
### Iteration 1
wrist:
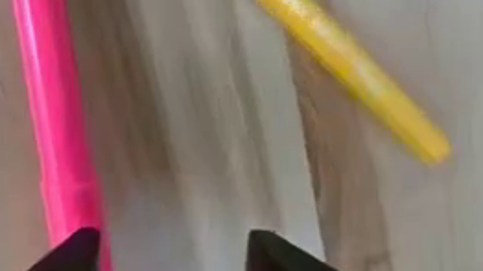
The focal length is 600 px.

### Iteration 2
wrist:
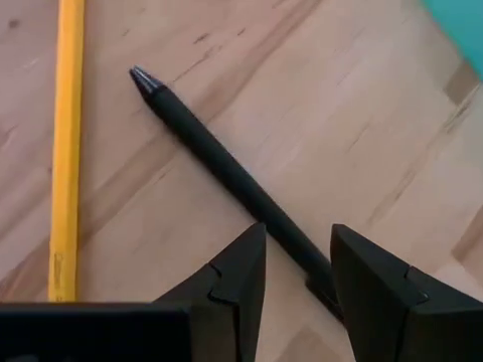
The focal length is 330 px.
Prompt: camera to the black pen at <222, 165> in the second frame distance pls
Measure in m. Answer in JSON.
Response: {"value_m": 0.121}

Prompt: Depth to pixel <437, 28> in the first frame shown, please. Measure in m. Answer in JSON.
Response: {"value_m": 0.140}

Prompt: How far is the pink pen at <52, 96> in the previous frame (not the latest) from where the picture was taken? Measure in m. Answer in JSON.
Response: {"value_m": 0.111}

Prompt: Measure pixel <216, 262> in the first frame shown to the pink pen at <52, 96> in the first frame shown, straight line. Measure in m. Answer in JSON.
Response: {"value_m": 0.056}

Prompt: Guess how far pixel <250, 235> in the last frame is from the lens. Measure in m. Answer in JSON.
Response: {"value_m": 0.093}

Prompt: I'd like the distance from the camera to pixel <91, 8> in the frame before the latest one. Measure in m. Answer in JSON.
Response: {"value_m": 0.119}

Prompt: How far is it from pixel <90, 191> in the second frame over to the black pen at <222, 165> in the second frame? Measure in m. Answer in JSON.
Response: {"value_m": 0.045}

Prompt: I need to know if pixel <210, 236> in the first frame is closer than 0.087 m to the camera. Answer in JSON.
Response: {"value": false}

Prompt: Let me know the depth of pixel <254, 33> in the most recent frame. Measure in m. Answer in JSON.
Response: {"value_m": 0.130}

